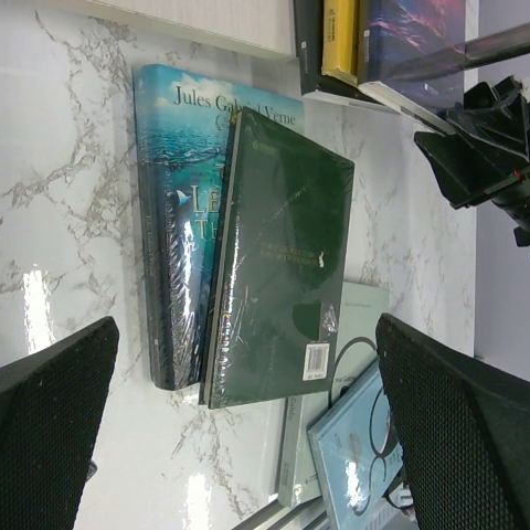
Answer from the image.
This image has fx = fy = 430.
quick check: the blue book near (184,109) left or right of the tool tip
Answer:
left
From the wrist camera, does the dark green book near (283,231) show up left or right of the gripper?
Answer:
right
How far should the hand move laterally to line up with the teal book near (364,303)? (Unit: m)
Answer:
right: 0.130 m
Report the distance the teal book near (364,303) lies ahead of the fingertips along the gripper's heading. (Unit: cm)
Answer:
19.2 cm
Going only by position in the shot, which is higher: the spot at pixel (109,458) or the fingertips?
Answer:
the fingertips
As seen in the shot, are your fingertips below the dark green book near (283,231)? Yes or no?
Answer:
yes
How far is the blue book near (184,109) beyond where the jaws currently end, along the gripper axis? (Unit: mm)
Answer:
184 mm
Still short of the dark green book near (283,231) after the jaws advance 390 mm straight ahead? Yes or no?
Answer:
no
